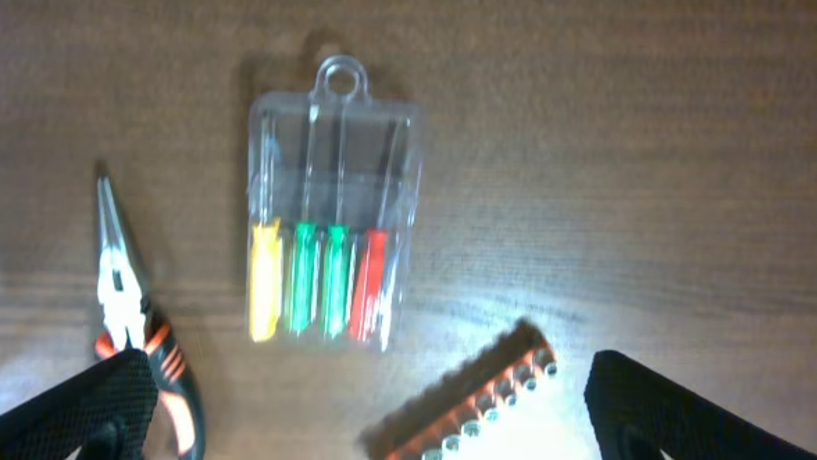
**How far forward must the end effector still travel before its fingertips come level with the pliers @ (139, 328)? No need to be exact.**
0.09 m.

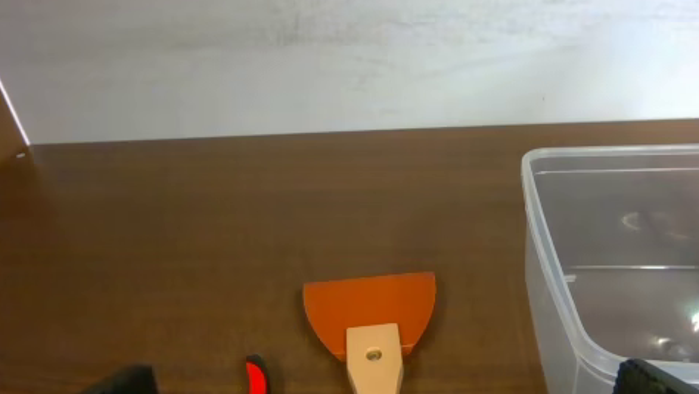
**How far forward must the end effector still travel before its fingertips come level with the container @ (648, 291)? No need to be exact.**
0.22 m.

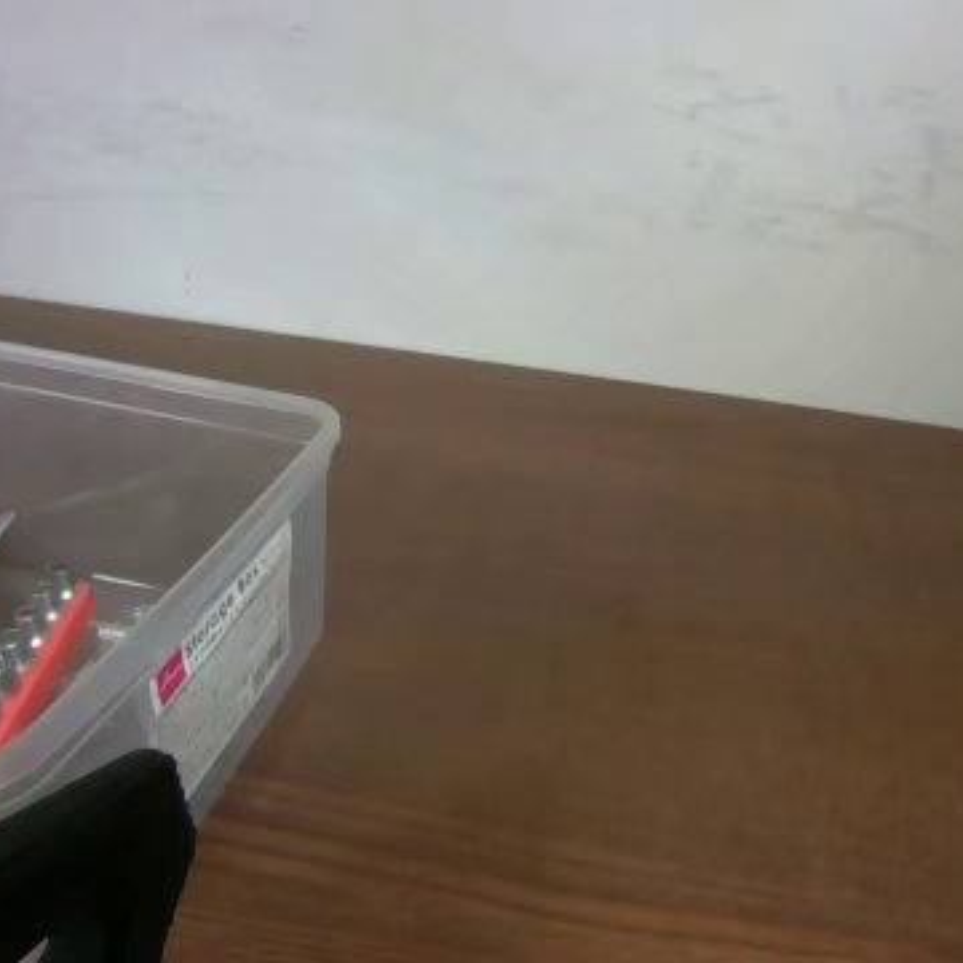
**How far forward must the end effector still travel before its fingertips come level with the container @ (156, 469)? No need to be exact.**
0.24 m.

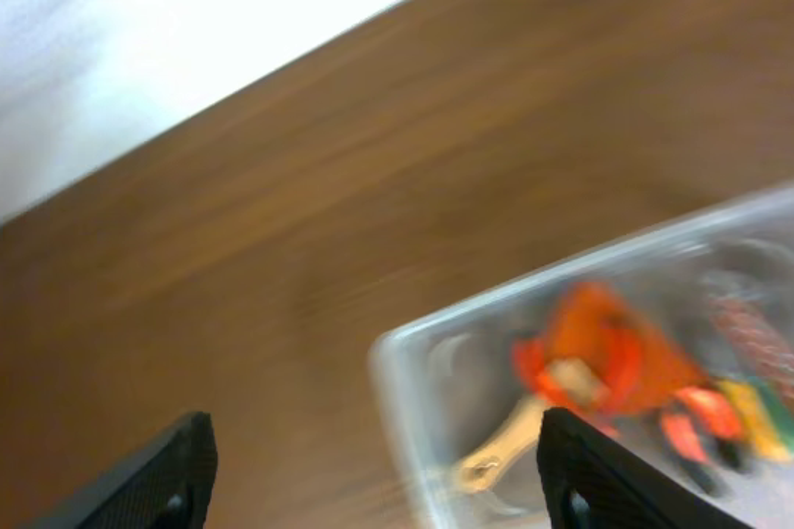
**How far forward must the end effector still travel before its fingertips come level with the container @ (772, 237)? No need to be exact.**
0.25 m.

